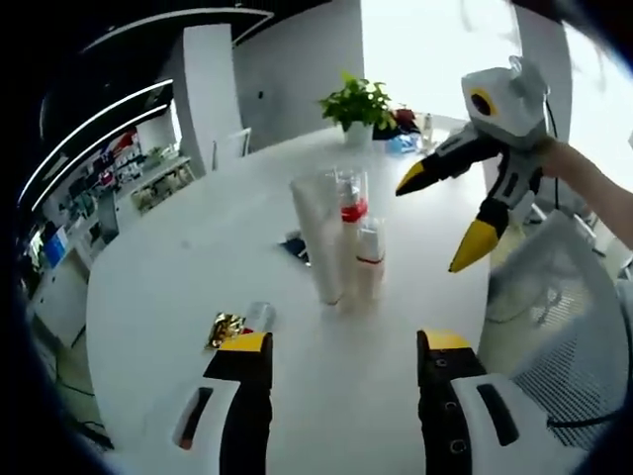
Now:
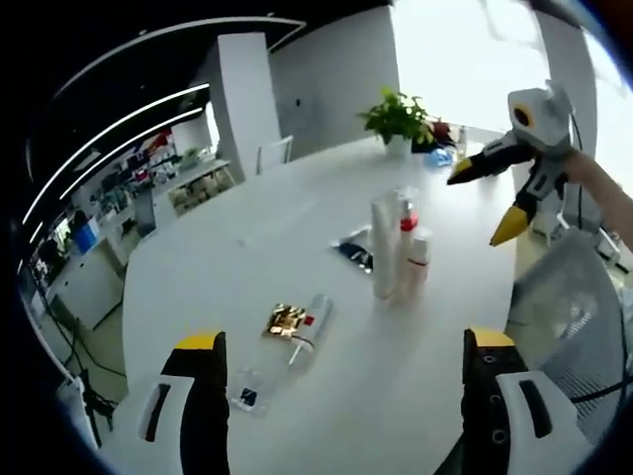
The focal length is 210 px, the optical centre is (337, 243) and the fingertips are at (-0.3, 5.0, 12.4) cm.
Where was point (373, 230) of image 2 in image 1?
[302, 219]
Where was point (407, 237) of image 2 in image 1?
[353, 229]
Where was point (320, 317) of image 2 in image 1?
[260, 328]
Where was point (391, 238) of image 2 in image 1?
[327, 230]
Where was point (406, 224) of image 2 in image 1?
[351, 213]
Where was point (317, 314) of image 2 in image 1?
[257, 325]
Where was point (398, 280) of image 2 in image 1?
[345, 282]
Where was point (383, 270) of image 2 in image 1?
[321, 269]
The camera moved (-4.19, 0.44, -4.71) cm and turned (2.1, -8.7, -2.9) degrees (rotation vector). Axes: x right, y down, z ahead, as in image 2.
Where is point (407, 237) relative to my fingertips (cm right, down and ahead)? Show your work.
In image 1: (353, 229)
Lens distortion: too large to triangulate
Depth ≈ 26.5 cm
Right of the camera ≈ 9.3 cm
Down from the camera ≈ -0.8 cm
Offset = (right, down, depth) - fingertips = (9.3, -0.8, 26.5) - (-0.3, 5.0, 12.4) = (9.6, -5.8, 14.1) cm
If I closed now, would that point be between the fingertips? no
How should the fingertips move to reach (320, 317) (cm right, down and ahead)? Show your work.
In image 1: (260, 328)
Lens distortion: too large to triangulate
Depth ≈ 28.5 cm
Right of the camera ≈ -2.3 cm
Down from the camera ≈ 10.5 cm
Offset = (right, down, depth) - fingertips = (-2.3, 10.5, 28.5) - (-0.3, 5.0, 12.4) = (-2.0, 5.5, 16.1) cm
If I closed now, would that point be between the fingertips? no
